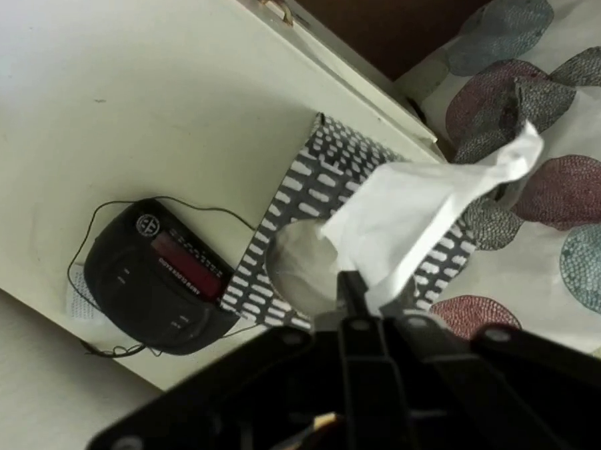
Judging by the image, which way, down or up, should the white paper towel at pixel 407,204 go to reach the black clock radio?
down

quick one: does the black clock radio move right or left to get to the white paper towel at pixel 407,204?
right

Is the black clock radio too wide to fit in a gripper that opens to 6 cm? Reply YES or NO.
YES

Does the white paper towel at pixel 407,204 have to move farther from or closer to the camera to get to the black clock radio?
farther

